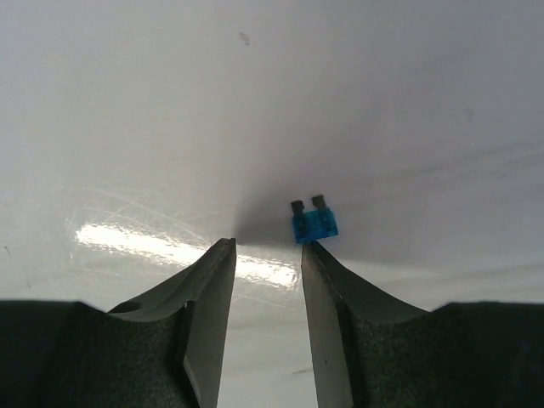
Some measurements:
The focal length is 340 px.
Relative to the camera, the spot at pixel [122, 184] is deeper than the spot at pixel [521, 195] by 21mm.
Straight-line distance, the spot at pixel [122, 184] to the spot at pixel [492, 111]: 157mm.
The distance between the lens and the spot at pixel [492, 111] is 124mm.
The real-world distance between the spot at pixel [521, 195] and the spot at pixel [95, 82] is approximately 181mm.
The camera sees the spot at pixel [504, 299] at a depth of 149mm.
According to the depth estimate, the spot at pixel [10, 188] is 163mm from the camera.
